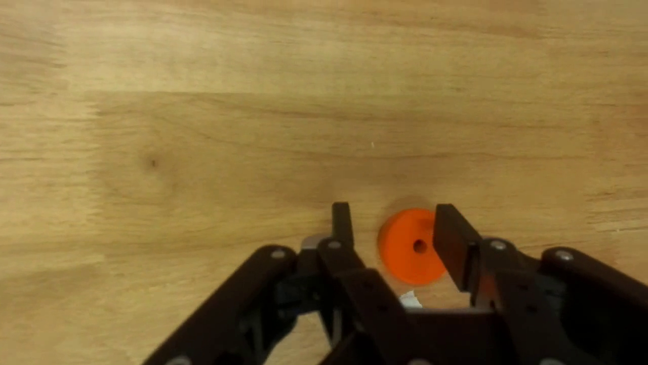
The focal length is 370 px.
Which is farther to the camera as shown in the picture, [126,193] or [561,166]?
[561,166]

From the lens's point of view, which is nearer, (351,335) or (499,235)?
(351,335)

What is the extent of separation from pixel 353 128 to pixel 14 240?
157 mm

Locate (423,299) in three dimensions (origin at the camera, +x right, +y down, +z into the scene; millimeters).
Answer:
(50, 59, 190)

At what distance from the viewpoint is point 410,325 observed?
80 mm

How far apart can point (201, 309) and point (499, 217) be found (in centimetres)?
16.3

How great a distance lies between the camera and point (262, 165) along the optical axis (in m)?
0.177

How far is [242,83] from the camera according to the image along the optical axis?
0.176 meters

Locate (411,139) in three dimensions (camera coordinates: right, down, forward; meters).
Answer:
(0.044, -0.023, 0.191)

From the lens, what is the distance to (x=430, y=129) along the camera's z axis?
19.3 centimetres

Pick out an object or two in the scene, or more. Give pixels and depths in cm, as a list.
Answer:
- orange disk [407,253]: 17.8 cm
- wooden worktop [253,167]: 17.6 cm

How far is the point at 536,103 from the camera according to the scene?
205mm

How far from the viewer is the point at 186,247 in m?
0.170

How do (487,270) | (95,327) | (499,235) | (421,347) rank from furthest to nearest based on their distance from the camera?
(499,235) → (95,327) → (487,270) → (421,347)

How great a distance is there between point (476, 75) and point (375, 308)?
157 millimetres

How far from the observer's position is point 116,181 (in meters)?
0.165

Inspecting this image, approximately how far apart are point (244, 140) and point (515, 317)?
13.3cm

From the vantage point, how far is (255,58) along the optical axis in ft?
0.583
